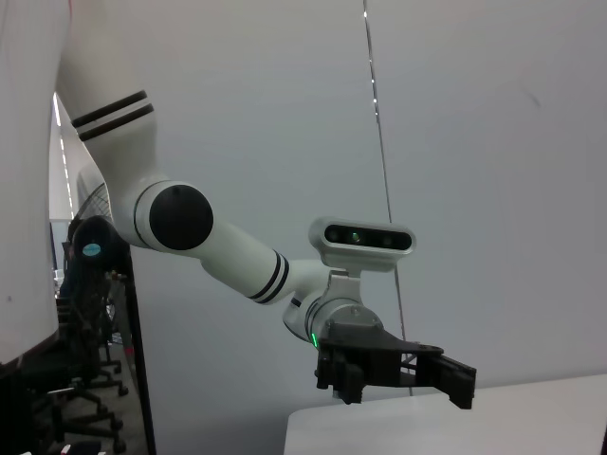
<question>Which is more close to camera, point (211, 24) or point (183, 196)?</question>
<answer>point (183, 196)</answer>
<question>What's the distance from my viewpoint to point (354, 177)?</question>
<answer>85 cm</answer>
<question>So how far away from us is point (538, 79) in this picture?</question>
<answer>82 cm</answer>
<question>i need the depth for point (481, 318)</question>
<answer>87 cm</answer>
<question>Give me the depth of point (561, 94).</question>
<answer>83 cm</answer>
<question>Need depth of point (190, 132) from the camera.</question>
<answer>85 cm</answer>
